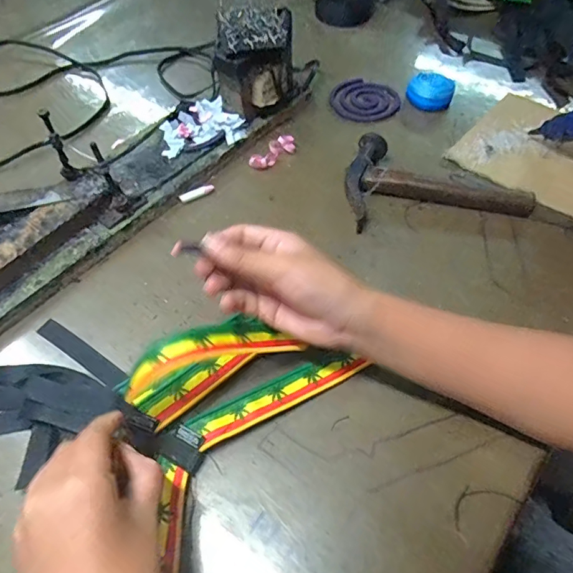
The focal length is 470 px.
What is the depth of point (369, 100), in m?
0.595
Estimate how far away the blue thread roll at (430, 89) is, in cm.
57.5
